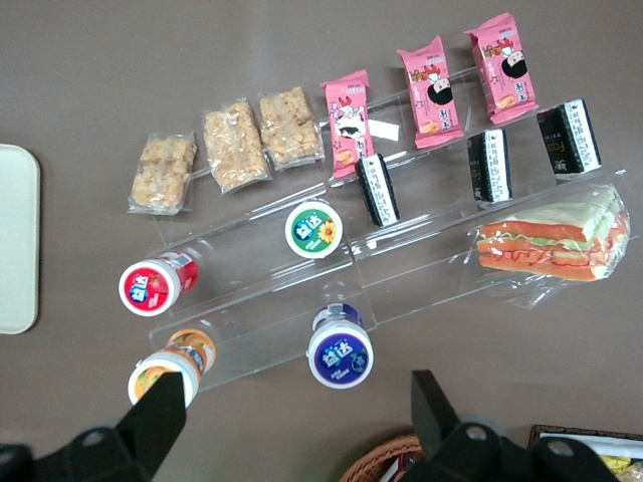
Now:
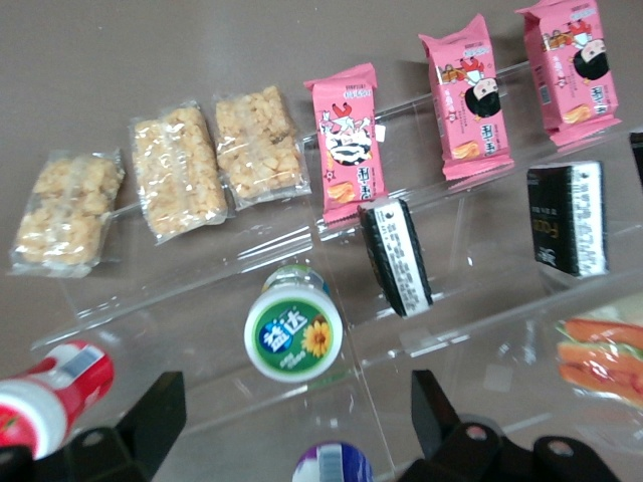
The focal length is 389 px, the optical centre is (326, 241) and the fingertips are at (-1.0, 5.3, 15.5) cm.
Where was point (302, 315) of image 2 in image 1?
[319, 217]
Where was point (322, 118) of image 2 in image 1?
[331, 107]
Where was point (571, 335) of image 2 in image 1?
[483, 235]
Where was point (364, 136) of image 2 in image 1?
[360, 118]
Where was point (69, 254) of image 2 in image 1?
[166, 199]
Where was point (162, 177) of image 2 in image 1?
[224, 149]
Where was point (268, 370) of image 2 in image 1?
[299, 250]
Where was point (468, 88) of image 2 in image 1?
[430, 85]
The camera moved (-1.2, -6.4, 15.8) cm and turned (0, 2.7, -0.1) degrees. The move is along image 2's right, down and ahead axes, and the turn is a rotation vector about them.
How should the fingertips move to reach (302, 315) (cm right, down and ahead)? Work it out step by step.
Same point in image 1: (319, 217)
Lens distortion: small
Corrected for the turn = (319, 217) rotated by (0, -2.7, 0.1) degrees = (301, 217)
Disparity in y = 217 - 315 = -98 px
Pixels from centre = 217 - 241 = -24 px
Depth = (focal length * move down - pixels from centre * move ahead) / disparity = (389 * (-6.4) - (-24) * 15.8) / (-98) = (-2489.6 - (-379.2)) / (-98) = -2110.4 / (-98) = 21.5 cm
Right of the camera = (x - centre x) * depth / focal length = (302 - 326) * 21.5 / 389 = -1.3 cm
Down from the camera = (y - centre y) * depth / focal length = (315 - 241) * 21.5 / 389 = 4.1 cm
Offset = (right, down, depth) - fingertips = (-1.3, 4.1, 21.5) - (-1.0, 5.3, 15.5) = (-0.3, -1.2, 6.0) cm
Between the fingers? no
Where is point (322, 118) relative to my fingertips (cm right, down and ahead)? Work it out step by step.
Same point in image 1: (331, 107)
Lens distortion: small, but there's too little parallax to triangulate reliably
Depth by eye ≈ 30.7 cm
Right of the camera = (x - centre x) * depth / focal length = (322 - 326) * 30.7 / 389 = -0.3 cm
Down from the camera = (y - centre y) * depth / focal length = (118 - 241) * 30.7 / 389 = -9.7 cm
Offset = (right, down, depth) - fingertips = (-0.3, -9.7, 30.7) - (-1.0, 5.3, 15.5) = (0.7, -15.0, 15.2) cm
Between the fingers? no
